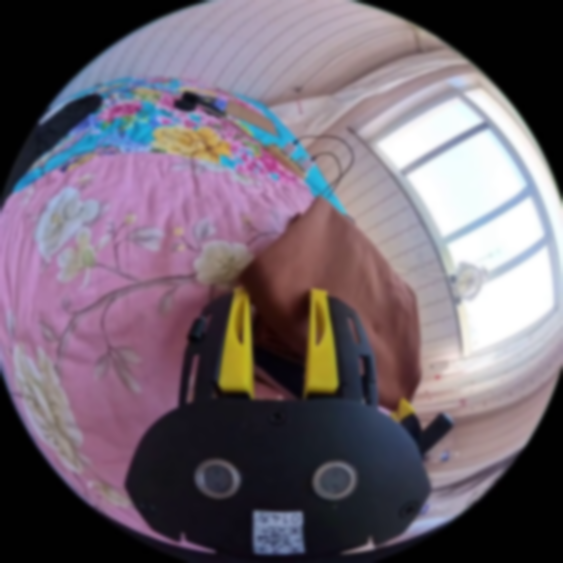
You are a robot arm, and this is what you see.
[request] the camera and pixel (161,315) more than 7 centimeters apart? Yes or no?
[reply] Yes.
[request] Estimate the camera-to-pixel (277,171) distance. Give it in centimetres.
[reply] 51.0 centimeters.
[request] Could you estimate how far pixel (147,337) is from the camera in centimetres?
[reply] 15.1 centimeters.
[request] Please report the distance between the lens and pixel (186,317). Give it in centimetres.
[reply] 19.0 centimeters.
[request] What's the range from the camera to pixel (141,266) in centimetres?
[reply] 16.8 centimeters.
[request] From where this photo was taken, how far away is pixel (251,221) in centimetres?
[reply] 31.7 centimeters.
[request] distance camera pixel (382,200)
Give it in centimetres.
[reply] 106.0 centimeters.
